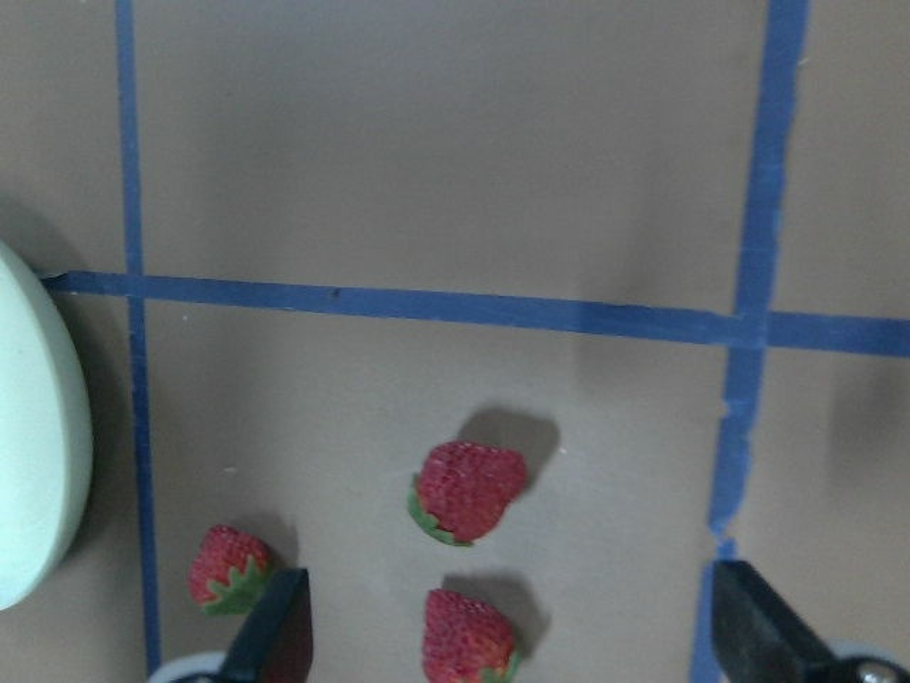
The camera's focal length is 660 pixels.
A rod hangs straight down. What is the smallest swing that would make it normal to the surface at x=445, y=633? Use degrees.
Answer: 35
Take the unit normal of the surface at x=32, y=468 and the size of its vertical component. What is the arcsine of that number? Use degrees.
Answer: 87
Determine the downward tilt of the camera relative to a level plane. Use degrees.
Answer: 65
